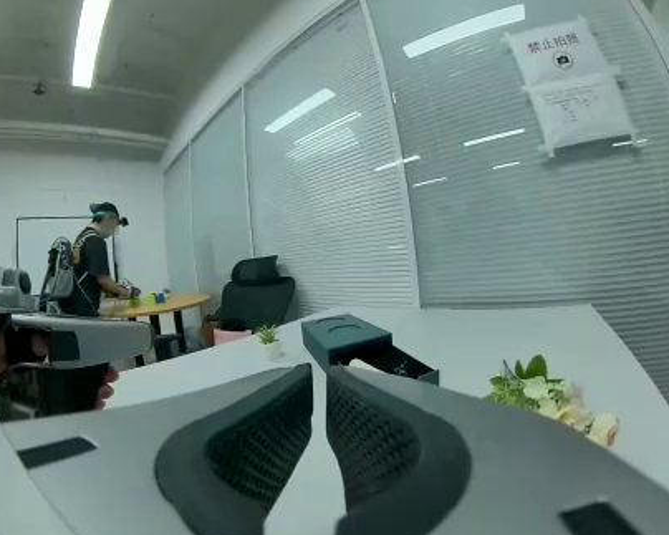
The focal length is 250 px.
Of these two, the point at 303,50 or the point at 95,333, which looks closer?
the point at 95,333

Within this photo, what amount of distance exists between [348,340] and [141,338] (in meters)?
0.435

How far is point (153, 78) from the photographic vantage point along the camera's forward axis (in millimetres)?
2474

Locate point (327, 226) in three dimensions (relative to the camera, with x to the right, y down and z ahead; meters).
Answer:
(-0.037, -0.212, 1.272)

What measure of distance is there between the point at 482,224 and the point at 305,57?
139.5cm

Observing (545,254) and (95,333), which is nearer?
(95,333)

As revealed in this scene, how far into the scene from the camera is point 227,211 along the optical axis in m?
1.896

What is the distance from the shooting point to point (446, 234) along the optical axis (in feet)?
3.005

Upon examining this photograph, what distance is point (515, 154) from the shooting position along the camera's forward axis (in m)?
0.719

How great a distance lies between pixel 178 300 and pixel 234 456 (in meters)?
2.310

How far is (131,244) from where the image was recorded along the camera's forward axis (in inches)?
113.87

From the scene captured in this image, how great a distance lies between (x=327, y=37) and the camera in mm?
1112

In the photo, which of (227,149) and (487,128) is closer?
(487,128)

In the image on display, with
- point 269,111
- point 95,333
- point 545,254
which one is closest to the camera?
point 95,333

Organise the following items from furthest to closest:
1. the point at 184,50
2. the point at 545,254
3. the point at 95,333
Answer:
1. the point at 184,50
2. the point at 545,254
3. the point at 95,333

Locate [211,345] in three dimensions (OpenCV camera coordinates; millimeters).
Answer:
(-850, 557, 1606)

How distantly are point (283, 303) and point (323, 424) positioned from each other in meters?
1.013

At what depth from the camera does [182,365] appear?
0.606 metres

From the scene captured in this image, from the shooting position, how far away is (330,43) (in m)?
1.104

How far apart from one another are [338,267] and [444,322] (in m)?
0.605

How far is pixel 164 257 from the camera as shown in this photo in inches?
126.85

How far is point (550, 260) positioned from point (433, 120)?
67.8cm

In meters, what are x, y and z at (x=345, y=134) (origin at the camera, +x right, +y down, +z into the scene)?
(0.060, -0.650, 1.133)
